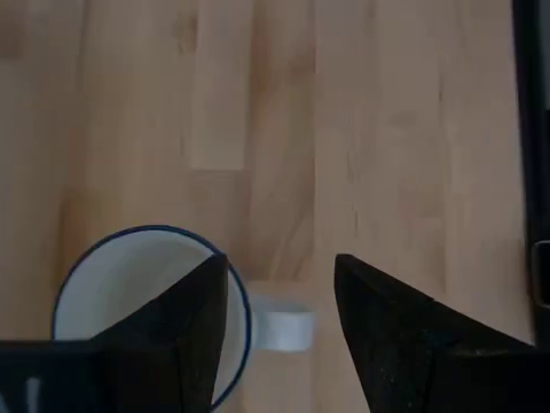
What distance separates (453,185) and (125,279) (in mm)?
232

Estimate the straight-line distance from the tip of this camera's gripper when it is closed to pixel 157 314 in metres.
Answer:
0.049

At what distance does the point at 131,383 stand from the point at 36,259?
0.263 metres

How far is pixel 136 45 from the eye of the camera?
27.9cm

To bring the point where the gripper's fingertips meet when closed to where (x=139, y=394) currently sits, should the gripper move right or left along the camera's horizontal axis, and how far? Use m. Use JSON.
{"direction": "left", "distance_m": 0.020}

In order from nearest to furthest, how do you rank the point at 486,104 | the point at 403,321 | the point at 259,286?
the point at 403,321
the point at 259,286
the point at 486,104

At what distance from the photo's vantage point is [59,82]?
0.272m

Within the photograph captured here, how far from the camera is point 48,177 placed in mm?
261

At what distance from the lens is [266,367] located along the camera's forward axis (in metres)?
0.251

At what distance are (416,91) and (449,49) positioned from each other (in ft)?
0.143

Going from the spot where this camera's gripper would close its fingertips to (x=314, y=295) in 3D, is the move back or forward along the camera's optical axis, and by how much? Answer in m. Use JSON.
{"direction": "forward", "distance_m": 0.150}

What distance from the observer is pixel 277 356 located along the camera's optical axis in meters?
0.252

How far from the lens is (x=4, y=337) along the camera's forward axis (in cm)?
24.3

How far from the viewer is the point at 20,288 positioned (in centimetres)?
24.9

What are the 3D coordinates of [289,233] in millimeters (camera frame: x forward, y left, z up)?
(265, -10, -19)

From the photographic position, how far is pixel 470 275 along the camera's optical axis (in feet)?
0.878

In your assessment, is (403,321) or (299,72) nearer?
(403,321)

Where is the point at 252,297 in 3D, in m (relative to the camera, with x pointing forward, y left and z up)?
(0.257, 0.016, -0.063)

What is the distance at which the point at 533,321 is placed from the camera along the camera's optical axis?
26.4 centimetres

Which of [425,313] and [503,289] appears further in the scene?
[503,289]

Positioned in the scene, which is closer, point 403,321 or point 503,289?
point 403,321

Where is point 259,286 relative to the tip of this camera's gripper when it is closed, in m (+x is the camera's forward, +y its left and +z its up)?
(0.149, 0.015, -0.035)

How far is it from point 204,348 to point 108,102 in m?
0.249

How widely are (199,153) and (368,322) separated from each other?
210 mm

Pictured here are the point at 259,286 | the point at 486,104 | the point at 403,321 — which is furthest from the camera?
the point at 486,104

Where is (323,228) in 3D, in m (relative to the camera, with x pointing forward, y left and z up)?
(0.266, -0.034, -0.016)

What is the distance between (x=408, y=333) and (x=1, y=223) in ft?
0.951
